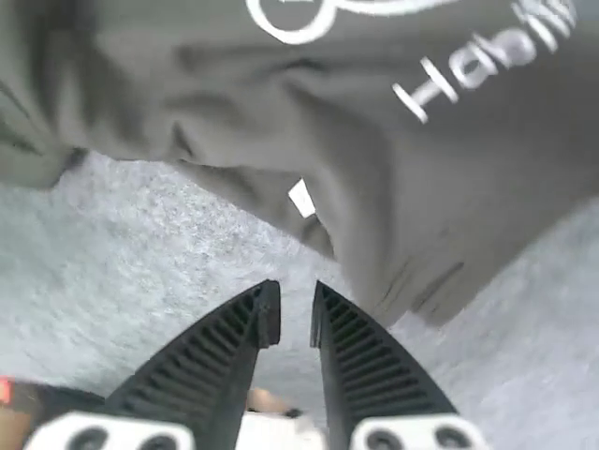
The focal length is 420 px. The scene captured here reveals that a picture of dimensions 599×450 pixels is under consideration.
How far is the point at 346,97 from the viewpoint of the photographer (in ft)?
0.58

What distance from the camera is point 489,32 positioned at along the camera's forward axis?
0.16 m

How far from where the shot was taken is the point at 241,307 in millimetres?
119

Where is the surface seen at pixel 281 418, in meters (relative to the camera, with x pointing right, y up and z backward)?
(-0.017, -0.123, -0.269)

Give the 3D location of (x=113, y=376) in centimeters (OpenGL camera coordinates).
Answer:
(-12.2, -9.5, -26.6)

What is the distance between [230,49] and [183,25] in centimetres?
2.0

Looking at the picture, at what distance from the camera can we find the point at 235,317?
113 mm

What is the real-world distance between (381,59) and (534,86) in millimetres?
64

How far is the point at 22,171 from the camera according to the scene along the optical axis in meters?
0.20

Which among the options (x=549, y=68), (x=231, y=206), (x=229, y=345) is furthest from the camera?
(x=231, y=206)

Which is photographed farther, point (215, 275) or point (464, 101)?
point (215, 275)

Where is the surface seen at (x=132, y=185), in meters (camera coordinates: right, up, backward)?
(-0.083, 0.019, -0.201)

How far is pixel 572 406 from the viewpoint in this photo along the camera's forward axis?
0.27 meters

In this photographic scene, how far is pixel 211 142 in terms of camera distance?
0.19m

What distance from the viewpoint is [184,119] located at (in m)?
0.18

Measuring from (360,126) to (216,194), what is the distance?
0.245 ft

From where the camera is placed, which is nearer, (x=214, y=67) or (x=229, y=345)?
(x=229, y=345)

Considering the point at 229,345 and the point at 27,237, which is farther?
the point at 27,237

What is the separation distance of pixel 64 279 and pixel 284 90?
0.16 m

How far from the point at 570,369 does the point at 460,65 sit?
0.20m

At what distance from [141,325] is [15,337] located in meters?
0.08

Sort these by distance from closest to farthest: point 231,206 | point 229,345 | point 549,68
point 229,345, point 549,68, point 231,206

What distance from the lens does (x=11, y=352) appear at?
0.26 metres
